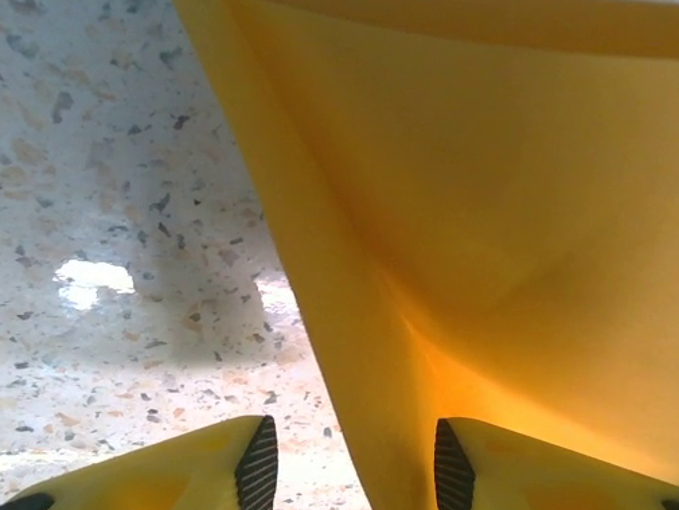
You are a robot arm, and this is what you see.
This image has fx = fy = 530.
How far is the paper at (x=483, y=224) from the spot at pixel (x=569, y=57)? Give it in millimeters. 32 millimeters
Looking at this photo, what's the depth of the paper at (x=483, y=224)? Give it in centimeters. 9.9 centimeters
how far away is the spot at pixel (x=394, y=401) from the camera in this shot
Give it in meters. 0.098 meters
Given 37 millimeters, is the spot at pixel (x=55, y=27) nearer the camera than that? No
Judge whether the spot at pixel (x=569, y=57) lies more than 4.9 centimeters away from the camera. Yes
